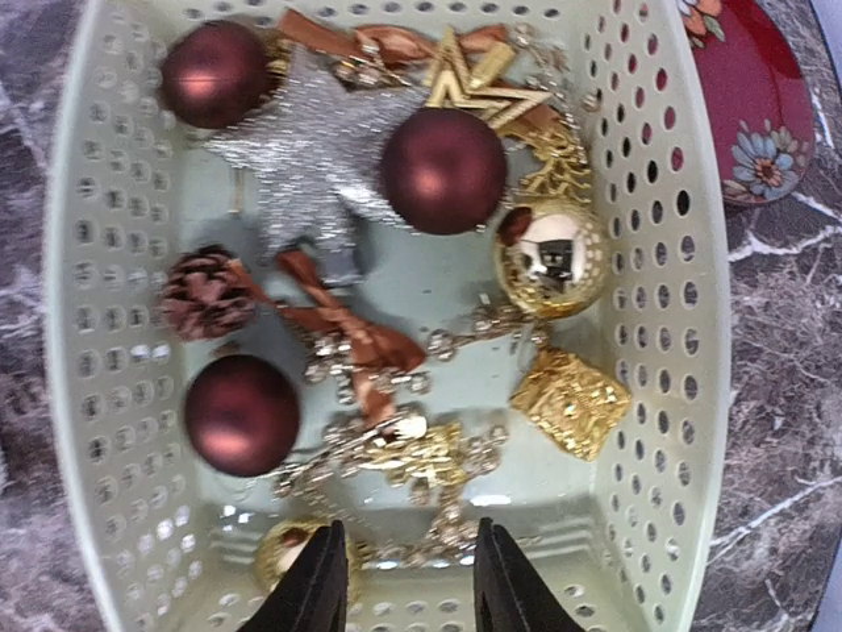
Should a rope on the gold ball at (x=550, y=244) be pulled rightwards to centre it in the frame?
no

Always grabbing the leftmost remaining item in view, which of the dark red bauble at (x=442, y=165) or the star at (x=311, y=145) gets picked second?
the dark red bauble

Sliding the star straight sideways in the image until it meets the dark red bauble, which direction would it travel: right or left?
right

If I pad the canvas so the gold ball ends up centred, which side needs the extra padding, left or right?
right

